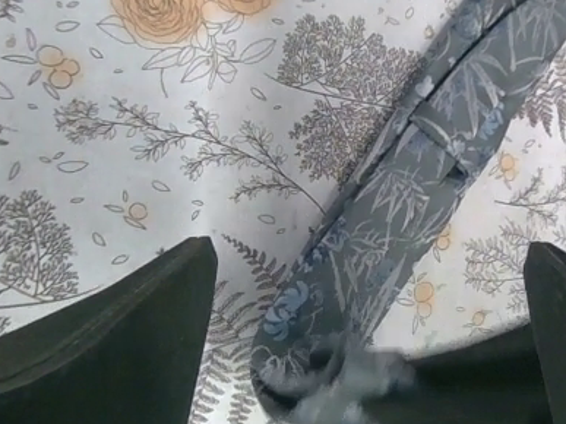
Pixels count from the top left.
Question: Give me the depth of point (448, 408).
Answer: 0.198 m.

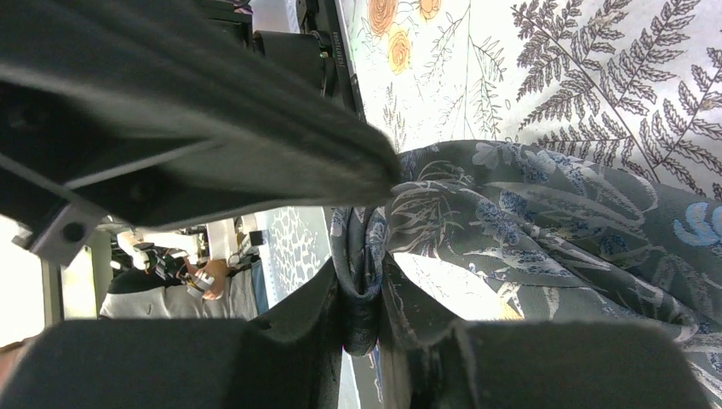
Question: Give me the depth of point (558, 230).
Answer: 0.145 m.

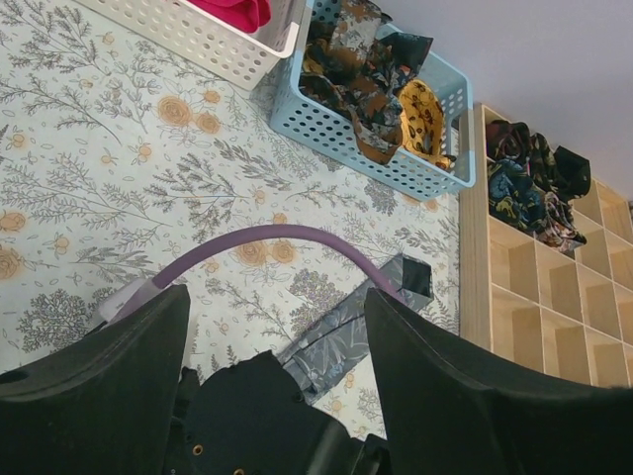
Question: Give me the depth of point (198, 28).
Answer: 0.466 m.

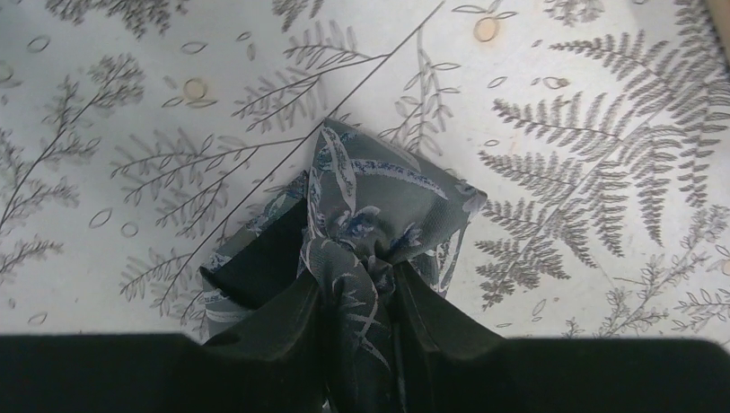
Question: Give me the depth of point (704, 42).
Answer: 0.146 m.

